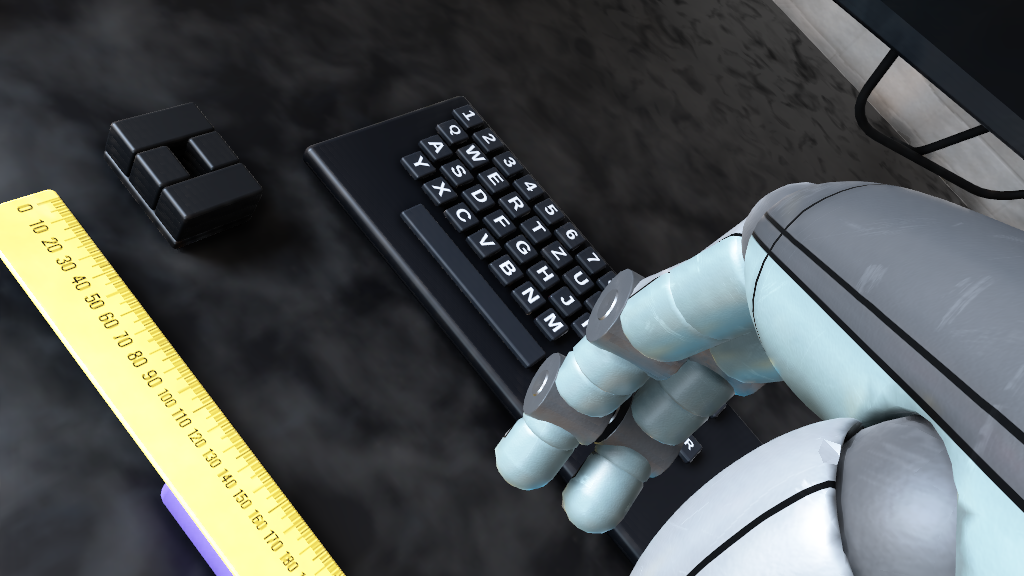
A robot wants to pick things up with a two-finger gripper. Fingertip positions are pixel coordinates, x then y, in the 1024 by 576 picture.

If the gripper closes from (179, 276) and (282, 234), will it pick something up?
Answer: No

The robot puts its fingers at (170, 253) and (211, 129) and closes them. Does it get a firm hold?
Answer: Yes

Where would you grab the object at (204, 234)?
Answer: [[105, 222], [253, 162]]

